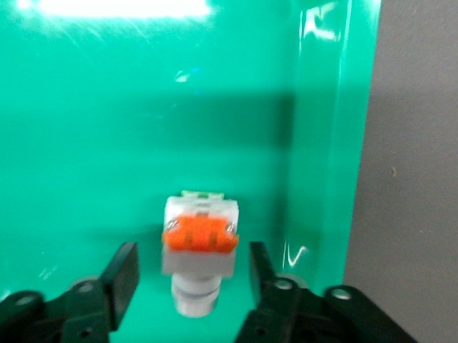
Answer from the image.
Right now, the orange block seen at (200, 247) is 20 mm from the gripper tips.
